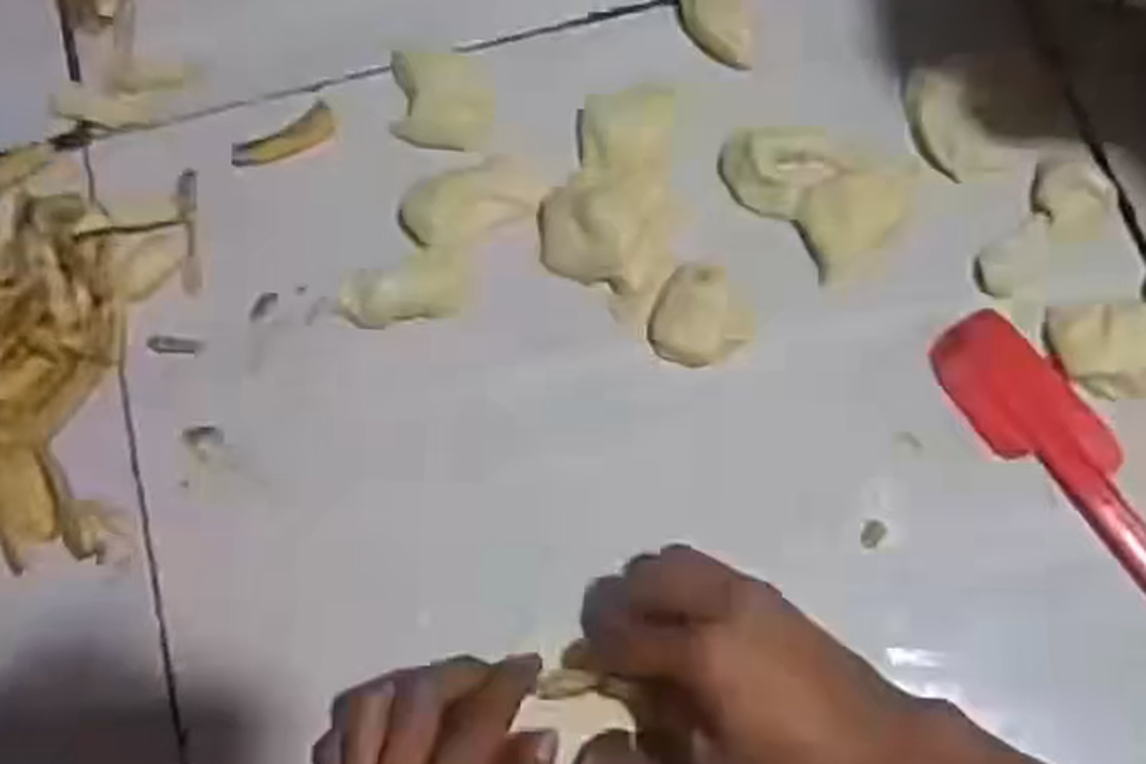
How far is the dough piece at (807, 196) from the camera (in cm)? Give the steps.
Edge pixels: (741, 130), (879, 254)
Physical span ≈ 9.1 cm
Apparent span = √((879 − 741)² + (254 − 130)²) = 186 px
Focal length ≈ 1140 px
Depth = focal length × physical span / apparent span = 1140 × 9.1 / 186 = 55.8 cm
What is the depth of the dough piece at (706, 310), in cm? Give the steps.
Edge pixels: (646, 323), (753, 323)
Physical span ≈ 5.1 cm
Apparent span = 753 − 646 = 107 px
Depth = focal length × physical span / apparent span = 1140 × 5.1 / 107 = 54.3 cm
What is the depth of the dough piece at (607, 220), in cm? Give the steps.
Edge pixels: (638, 87), (638, 324)
Physical span ≈ 11.6 cm
Apparent span = 324 − 87 = 237 px
Depth = focal length × physical span / apparent span = 1140 × 11.6 / 237 = 55.8 cm
